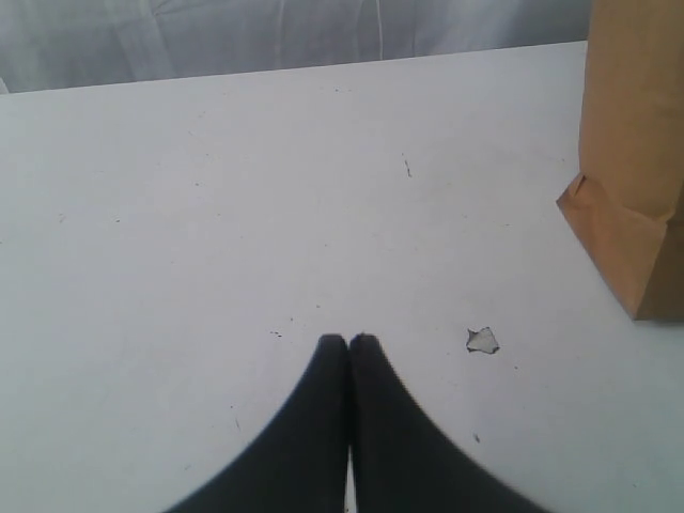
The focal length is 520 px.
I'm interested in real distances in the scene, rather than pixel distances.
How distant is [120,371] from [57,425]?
0.046 metres

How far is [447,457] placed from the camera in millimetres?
71

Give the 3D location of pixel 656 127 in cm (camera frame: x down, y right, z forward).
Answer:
(-5.9, 17.7, 29.7)

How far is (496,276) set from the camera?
39.6cm

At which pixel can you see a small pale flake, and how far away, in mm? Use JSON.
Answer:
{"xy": [483, 340], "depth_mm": 351}

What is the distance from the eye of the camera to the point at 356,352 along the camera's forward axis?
10.5 centimetres

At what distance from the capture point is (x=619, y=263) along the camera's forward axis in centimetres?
35.8

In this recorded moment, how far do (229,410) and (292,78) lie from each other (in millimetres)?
468

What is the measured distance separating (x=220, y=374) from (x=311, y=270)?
10.7 centimetres

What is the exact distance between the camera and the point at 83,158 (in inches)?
21.79

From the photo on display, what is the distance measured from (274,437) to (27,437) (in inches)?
12.27

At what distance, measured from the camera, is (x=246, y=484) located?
2.54 inches

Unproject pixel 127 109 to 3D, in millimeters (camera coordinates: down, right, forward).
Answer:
(-147, -253, 632)

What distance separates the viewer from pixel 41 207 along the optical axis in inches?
19.40

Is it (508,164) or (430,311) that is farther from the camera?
(508,164)

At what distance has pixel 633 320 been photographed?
0.358 metres

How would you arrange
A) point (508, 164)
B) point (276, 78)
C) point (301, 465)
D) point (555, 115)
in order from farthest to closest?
point (276, 78) → point (555, 115) → point (508, 164) → point (301, 465)

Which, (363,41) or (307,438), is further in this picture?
(363,41)
